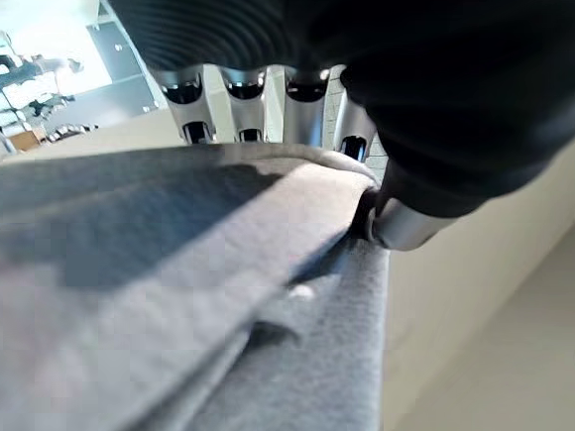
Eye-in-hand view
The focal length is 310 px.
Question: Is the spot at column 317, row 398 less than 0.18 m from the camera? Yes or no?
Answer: yes

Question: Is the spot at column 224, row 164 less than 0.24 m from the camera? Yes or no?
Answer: yes

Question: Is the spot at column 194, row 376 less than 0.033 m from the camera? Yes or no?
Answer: no

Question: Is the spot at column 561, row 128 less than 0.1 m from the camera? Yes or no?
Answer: yes

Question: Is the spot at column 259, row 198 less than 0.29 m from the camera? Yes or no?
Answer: yes

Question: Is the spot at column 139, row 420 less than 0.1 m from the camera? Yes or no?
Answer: yes

